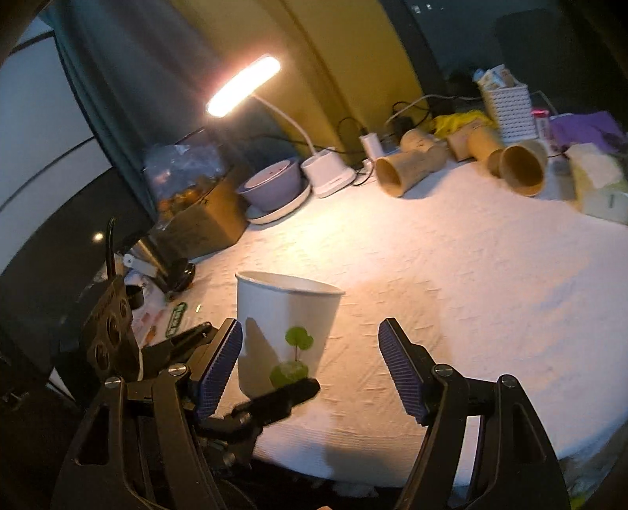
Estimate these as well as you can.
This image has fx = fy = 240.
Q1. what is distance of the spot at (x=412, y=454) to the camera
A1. 12 centimeters

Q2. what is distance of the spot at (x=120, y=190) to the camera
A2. 53 centimeters

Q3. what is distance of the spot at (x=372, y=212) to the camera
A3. 39 centimeters

